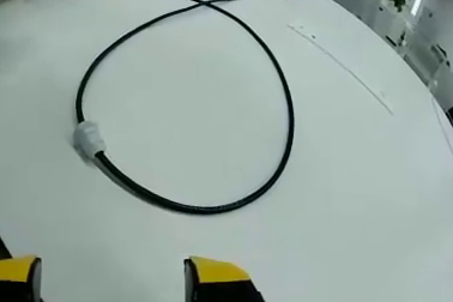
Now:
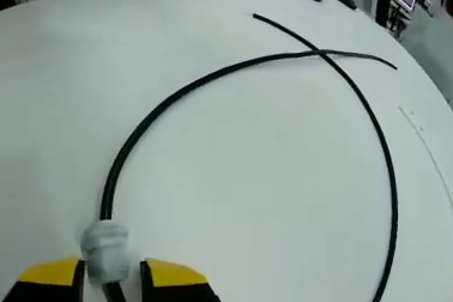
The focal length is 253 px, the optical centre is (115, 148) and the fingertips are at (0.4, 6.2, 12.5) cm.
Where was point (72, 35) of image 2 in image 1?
[14, 39]
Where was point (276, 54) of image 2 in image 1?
[167, 13]
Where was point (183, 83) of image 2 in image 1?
[99, 52]
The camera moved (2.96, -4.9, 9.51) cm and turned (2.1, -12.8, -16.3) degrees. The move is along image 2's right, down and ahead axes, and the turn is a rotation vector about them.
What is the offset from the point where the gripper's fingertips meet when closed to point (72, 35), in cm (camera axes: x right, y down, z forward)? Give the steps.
In image 1: (14, 39)
Lens distortion: too large to triangulate
Depth by eye ~ 27.5 cm
Right of the camera ~ -5.1 cm
Down from the camera ~ -13.4 cm
Offset = (right, down, depth) - fingertips = (-5.1, -13.4, 27.5) - (0.4, 6.2, 12.5) = (-5.5, -19.6, 15.0) cm
Would the fingertips close on that exact spot? no
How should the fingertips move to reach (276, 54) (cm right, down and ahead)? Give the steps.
In image 1: (167, 13)
Lens distortion: too large to triangulate
Depth by eye ~ 22.8 cm
Right of the camera ~ 18.1 cm
Down from the camera ~ -10.6 cm
Offset = (right, down, depth) - fingertips = (18.1, -10.6, 22.8) - (0.4, 6.2, 12.5) = (17.7, -16.8, 10.3) cm
Would the fingertips close on that exact spot? no
